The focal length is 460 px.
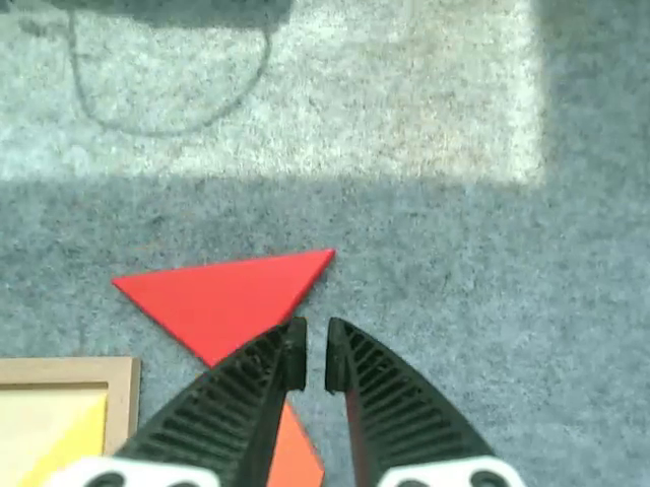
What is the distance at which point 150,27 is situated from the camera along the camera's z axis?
227 mm

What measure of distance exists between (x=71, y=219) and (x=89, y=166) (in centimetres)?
2.6

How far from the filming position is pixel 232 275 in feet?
0.64

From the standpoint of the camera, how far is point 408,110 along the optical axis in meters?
0.21

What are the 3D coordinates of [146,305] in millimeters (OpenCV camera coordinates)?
(-81, 26, 195)

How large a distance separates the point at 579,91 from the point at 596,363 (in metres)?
0.12

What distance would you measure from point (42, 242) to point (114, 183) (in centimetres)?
4.1

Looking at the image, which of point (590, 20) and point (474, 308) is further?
point (590, 20)

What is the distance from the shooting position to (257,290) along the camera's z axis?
194mm

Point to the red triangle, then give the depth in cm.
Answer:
[219, 294], 19.4 cm

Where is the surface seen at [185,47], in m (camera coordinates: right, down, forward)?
(-0.074, -0.096, 0.224)

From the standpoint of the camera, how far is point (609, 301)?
0.19 m

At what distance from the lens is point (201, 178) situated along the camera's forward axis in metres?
0.21

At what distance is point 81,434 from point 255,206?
116 millimetres

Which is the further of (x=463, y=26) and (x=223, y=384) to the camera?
(x=463, y=26)

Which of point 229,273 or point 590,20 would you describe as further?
point 590,20

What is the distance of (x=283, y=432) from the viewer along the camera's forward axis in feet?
0.61

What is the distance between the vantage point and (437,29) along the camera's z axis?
222mm
